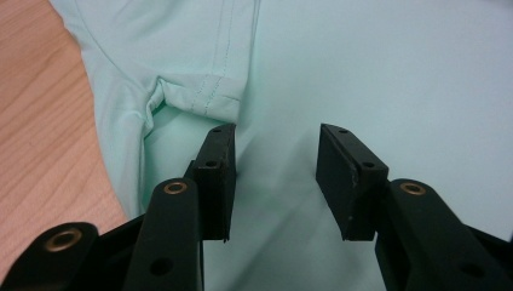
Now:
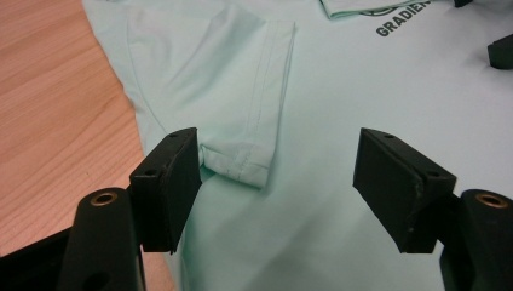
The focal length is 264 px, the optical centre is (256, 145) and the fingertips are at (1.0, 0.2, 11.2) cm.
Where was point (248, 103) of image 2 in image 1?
[215, 34]
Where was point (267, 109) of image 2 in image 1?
[238, 39]
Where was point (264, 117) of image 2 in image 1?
[234, 47]
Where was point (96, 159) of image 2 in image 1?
[41, 126]
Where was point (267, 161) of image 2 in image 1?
[239, 93]
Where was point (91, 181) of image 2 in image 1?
[36, 153]
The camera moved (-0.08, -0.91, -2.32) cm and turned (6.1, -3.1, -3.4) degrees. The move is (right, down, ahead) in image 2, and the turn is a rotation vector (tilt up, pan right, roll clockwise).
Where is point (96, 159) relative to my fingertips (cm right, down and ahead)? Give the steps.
Match in image 1: (41, 126)
Lens distortion: small
Without the rotation = (41, 126) rotated by (-6.1, 3.1, 3.4) degrees = (65, 143)
Parallax in x = 65 - 96 = -31 px
Pixels from centre = 65 - 256 = -191 px
Depth = (focal length · move right - pixels from centre · move ahead) / parallax = (264 · (-0.08) - (-191) · (-2.32)) / (-31) = (-21.12 - 443.12) / (-31) = -464.24 / (-31) = 15.0 cm
Right of the camera = (x - centre x) · depth / focal length = (96 - 256) · 15.0 / 264 = -9.1 cm
Down from the camera = (y - centre y) · depth / focal length = (159 - 145) · 15.0 / 264 = 0.8 cm
From the fingertips = (right, down, depth) - fingertips = (-9.1, 0.8, 15.0) - (1.0, 0.2, 11.2) = (-10.1, 0.6, 3.8) cm
Would the fingertips close on that exact spot? no
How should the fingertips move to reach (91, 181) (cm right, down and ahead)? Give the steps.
Match in image 1: (36, 153)
Lens distortion: small
Without the rotation = (36, 153) rotated by (-6.1, 3.1, 3.4) degrees = (57, 168)
Parallax in x = 57 - 91 = -34 px
Pixels from centre = 57 - 256 = -199 px
Depth = (focal length · move right - pixels from centre · move ahead) / parallax = (264 · (-0.08) - (-199) · (-2.32)) / (-34) = (-21.12 - 461.68) / (-34) = -482.8 / (-34) = 14.2 cm
Right of the camera = (x - centre x) · depth / focal length = (91 - 256) · 14.2 / 264 = -8.9 cm
Down from the camera = (y - centre y) · depth / focal length = (181 - 145) · 14.2 / 264 = 1.9 cm
From the fingertips = (right, down, depth) - fingertips = (-8.9, 1.9, 14.2) - (1.0, 0.2, 11.2) = (-9.9, 1.7, 3.0) cm
Would the fingertips close on that exact spot? no
